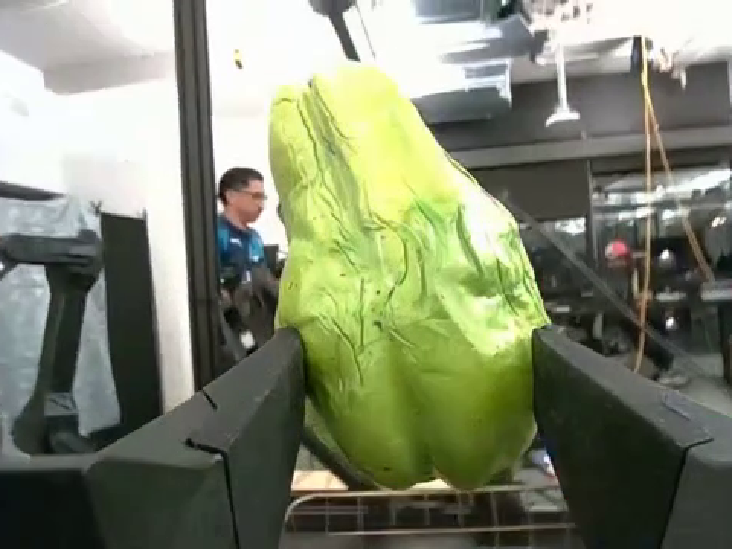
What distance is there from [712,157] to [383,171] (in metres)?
4.948

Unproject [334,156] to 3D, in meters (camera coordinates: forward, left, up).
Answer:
(0.113, 0.007, 0.027)

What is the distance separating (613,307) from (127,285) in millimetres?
3810

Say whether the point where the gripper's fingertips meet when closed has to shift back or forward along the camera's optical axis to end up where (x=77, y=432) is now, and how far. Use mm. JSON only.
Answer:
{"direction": "forward", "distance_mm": 600}

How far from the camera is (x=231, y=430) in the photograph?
2.53 inches

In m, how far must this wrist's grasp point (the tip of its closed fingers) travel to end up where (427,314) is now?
0.014

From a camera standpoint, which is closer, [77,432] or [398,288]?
[398,288]

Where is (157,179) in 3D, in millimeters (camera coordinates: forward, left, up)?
(4087, 1702, 782)

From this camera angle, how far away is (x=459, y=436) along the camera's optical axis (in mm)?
99

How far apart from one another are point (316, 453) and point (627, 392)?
604 millimetres

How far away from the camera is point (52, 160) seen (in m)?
4.088

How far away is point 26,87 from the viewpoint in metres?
3.936

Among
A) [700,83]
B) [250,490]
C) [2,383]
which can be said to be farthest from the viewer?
[700,83]

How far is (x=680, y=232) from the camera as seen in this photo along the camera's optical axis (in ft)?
13.275

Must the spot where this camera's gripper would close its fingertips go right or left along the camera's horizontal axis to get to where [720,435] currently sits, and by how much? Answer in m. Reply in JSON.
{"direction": "right", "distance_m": 0.031}

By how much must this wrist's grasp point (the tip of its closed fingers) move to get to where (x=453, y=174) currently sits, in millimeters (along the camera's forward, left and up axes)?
(2, -6, 40)

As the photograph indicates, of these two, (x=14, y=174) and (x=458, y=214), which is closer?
(x=458, y=214)

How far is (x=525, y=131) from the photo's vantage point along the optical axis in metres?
4.122

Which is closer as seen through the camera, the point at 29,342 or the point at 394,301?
the point at 394,301

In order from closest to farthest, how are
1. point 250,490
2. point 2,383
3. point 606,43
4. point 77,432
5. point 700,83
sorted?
point 250,490 → point 77,432 → point 2,383 → point 606,43 → point 700,83

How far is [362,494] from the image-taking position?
2.091ft

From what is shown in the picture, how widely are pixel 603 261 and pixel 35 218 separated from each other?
4.159m

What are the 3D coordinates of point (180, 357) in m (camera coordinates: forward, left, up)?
(4.028, 1.489, -0.669)

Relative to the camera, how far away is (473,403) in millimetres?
97

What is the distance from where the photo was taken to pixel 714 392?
145.57 inches

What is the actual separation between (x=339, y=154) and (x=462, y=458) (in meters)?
0.071

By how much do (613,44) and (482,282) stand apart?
4.226m
